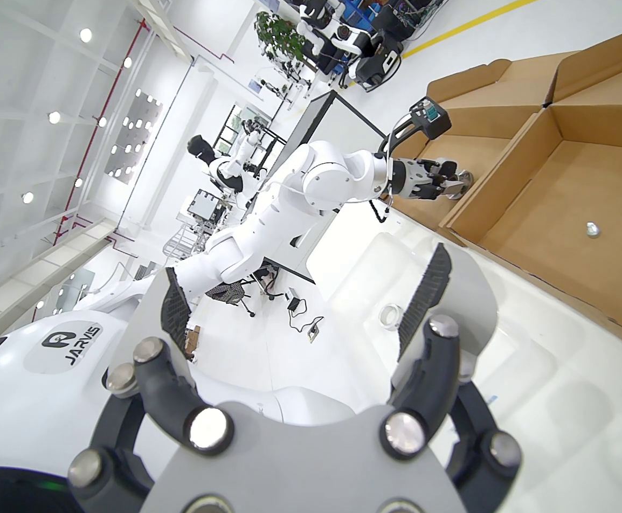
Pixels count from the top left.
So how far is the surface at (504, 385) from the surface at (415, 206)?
38.5 centimetres.

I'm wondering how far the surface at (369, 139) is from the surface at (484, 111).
64.3 centimetres.

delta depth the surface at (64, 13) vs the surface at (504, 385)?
241.4 centimetres.

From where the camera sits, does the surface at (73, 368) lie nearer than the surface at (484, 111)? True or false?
True.

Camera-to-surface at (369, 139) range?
104.5 centimetres.

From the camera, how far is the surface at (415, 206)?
57.5 centimetres.

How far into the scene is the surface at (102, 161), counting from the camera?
459.1 centimetres.

